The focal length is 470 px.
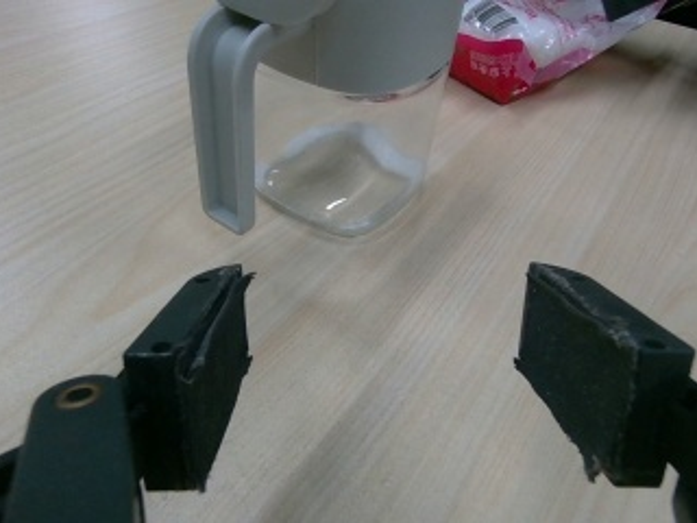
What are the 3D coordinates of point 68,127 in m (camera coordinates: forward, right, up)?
(0.250, -0.150, 0.072)

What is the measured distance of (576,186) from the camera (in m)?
0.25

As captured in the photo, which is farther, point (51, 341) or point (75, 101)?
point (75, 101)

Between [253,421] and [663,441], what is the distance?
11.2cm

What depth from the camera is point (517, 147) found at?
0.27 m

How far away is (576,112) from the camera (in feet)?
1.00

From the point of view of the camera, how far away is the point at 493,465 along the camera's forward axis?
0.14 metres

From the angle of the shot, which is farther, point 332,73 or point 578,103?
point 578,103

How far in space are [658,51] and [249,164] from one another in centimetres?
40.0

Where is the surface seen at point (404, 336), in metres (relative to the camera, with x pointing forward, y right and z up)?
(0.175, 0.021, -0.028)

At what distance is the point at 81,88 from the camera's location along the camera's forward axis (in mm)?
280

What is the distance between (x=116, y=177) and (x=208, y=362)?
184 mm

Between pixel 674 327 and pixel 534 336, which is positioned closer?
pixel 534 336

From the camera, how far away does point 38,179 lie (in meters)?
0.22

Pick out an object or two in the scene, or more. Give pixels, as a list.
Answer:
- jar (345, 140)

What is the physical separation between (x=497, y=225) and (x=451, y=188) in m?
0.03

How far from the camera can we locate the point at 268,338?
0.555 feet

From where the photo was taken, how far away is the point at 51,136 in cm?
24.4
